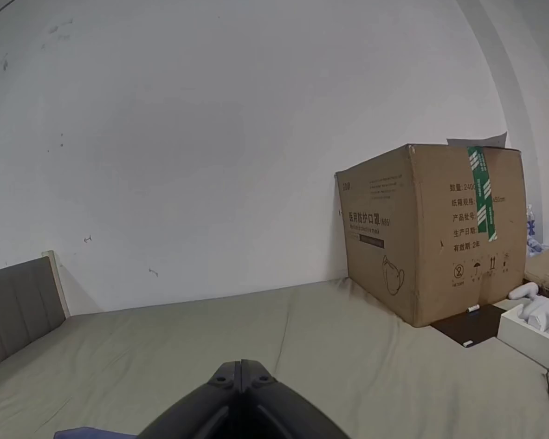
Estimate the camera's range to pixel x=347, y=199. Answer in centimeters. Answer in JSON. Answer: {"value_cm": 113.3}
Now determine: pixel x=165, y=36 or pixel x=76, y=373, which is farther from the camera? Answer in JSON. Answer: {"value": "pixel x=165, y=36"}
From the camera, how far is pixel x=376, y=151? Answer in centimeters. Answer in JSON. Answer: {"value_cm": 125.3}
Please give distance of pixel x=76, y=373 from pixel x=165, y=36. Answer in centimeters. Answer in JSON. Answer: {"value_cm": 155.7}
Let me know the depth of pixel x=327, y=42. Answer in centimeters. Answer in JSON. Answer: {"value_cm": 121.5}
